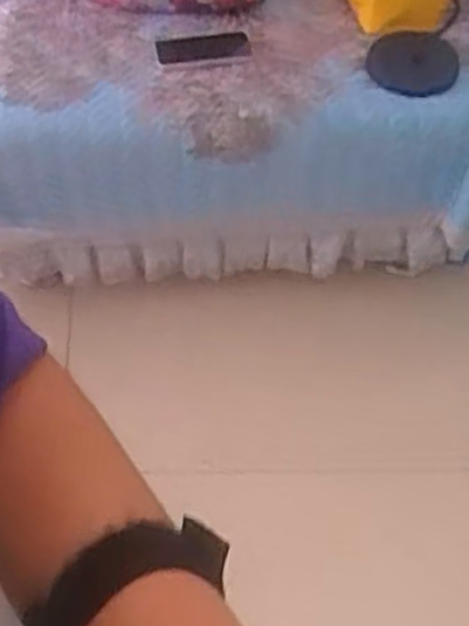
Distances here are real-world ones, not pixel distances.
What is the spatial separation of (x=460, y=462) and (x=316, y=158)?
21.76 inches

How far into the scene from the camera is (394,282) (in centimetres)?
160.3

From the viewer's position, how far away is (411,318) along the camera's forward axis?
158.4 centimetres

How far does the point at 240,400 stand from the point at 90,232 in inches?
16.22

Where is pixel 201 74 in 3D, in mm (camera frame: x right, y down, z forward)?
(-53, -392, 1395)

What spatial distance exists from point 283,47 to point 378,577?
0.917 meters

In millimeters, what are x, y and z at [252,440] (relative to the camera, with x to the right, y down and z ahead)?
(30, 225, 1590)

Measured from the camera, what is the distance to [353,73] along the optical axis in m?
1.385

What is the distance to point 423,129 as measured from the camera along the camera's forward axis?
139.5cm

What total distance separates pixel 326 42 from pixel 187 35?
0.246 meters

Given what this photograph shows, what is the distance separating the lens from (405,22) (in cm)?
147.5

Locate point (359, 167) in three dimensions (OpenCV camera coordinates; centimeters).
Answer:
(20.5, -23.9, 142.5)

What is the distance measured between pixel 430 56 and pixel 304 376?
1.948 feet

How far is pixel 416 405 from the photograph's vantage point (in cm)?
154.2

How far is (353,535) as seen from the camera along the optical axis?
5.058 ft

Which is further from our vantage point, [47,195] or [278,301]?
[278,301]

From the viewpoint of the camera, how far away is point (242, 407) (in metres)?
1.598

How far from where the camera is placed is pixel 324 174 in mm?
1437

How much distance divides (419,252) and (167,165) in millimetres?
485

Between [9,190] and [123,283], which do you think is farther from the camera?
[123,283]

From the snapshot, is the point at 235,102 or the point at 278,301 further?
the point at 278,301
